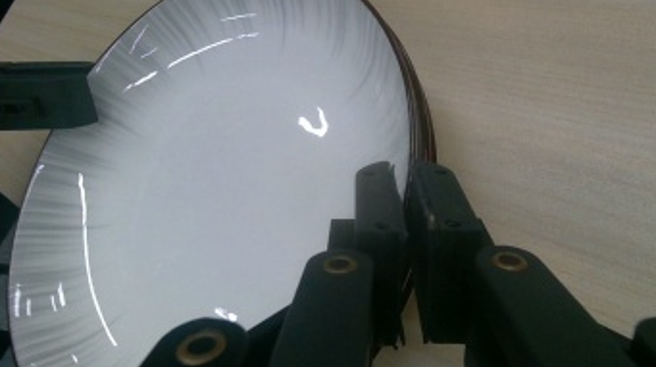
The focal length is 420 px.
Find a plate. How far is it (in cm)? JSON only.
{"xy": [256, 93], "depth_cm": 19.2}
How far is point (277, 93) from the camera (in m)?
0.187
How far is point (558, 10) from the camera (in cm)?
16.0
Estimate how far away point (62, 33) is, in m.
0.344
